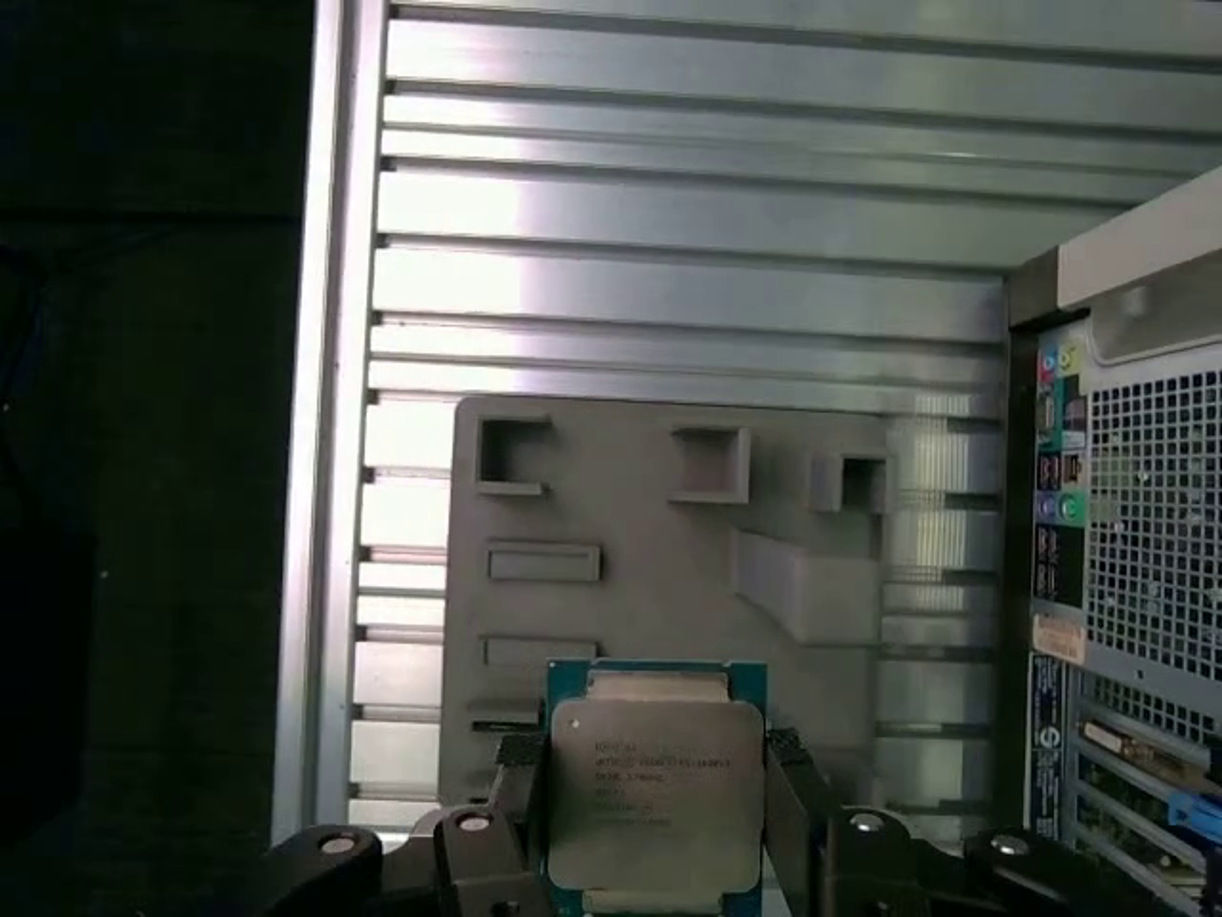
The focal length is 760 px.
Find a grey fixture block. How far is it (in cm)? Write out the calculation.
Position in the image: (821, 597)
Opposite edges: (793, 639), (812, 553)
Apparent size = sqrt((812 - 793)^2 + (639 - 553)^2) = 88 px
Physical size ≈ 2.9 cm
Distance from the camera = focal length * physical size / apparent size = 760 * 2.9 / 88 = 25.0 cm
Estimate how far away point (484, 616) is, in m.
0.375
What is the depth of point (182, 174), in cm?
119.3
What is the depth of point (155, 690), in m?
1.189
